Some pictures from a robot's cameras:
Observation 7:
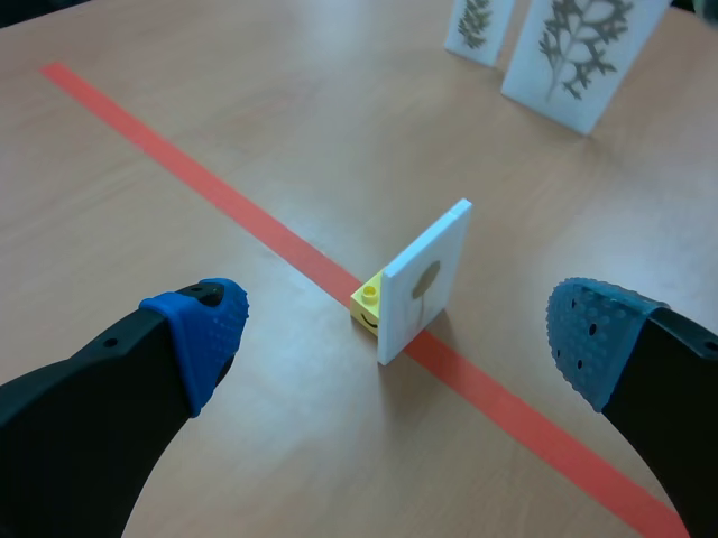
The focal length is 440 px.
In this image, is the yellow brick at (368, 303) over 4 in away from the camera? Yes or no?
Yes.
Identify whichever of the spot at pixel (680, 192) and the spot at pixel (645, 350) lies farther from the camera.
The spot at pixel (680, 192).
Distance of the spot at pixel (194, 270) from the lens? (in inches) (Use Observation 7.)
10.6 in.
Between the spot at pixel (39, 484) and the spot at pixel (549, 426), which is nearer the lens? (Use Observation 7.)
The spot at pixel (39, 484).
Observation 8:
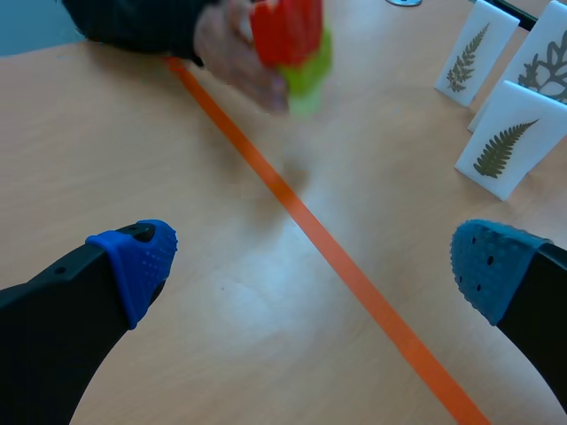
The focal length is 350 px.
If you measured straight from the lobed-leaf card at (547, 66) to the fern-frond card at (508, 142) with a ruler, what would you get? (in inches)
3.3 in.
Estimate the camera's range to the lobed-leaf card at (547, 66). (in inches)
13.2 in.
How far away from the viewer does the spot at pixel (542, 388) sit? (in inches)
10.1 in.
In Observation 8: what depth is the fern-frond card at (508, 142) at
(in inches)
13.0 in.
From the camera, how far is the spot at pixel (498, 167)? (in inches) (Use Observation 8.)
13.8 in.
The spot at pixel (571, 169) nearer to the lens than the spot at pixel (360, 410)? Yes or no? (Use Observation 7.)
No.
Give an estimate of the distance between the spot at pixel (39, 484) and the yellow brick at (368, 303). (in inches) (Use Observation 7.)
7.3 in.
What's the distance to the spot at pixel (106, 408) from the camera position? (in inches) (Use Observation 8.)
9.2 in.
